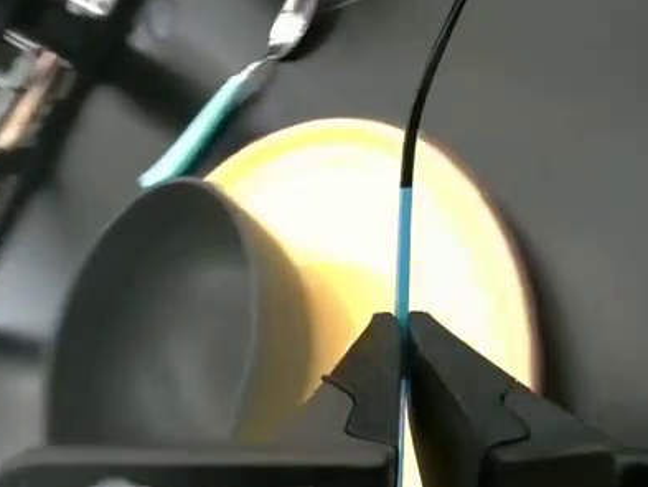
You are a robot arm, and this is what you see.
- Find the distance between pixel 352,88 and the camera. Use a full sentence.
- The camera is separated from pixel 352,88 by 313 mm.
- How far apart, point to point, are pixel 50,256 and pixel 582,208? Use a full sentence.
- The actual distance between pixel 50,256 and pixel 582,208 is close to 449 mm.
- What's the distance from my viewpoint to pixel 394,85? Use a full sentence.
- Pixel 394,85 has a depth from the camera of 293 mm.
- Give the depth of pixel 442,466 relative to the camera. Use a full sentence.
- The image puts pixel 442,466 at a depth of 76 mm.
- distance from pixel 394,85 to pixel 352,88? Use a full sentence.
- distance from pixel 394,85 to pixel 352,88 is roughly 31 mm
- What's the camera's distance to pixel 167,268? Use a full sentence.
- Looking through the camera, pixel 167,268 is about 273 mm away.
